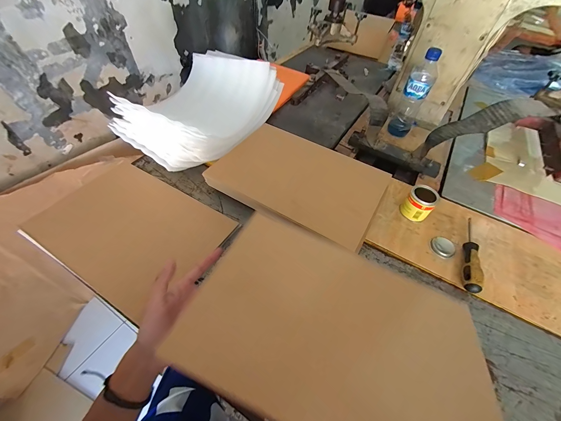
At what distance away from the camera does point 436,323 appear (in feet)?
1.025

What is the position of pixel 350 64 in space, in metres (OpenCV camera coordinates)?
(0.300, -0.627, 1.071)

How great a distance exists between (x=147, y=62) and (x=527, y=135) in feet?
4.665

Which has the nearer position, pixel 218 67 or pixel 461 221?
pixel 461 221

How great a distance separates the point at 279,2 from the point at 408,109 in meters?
1.293

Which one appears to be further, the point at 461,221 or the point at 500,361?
the point at 461,221

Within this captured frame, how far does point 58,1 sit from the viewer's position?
755mm

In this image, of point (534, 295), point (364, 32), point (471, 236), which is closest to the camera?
point (534, 295)

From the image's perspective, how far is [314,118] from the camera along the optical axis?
0.769 meters

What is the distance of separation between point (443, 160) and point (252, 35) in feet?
4.405

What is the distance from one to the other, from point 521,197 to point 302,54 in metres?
0.965

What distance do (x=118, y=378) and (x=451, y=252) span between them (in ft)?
1.878

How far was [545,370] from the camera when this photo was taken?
37.7cm

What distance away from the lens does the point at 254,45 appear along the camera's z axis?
59.37 inches

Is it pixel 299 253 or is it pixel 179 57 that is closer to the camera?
pixel 299 253

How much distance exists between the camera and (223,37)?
51.25 inches

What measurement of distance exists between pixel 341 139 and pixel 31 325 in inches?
54.56

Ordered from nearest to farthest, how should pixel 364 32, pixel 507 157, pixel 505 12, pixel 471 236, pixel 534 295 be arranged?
pixel 534 295
pixel 471 236
pixel 505 12
pixel 507 157
pixel 364 32

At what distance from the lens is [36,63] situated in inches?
30.39

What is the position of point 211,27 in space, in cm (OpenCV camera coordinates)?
(-33.8, -89.0, 121.6)

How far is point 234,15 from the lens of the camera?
1.306 metres

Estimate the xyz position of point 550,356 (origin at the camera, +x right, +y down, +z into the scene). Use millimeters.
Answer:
(419, 226, 387)

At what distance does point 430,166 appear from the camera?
24.72 inches
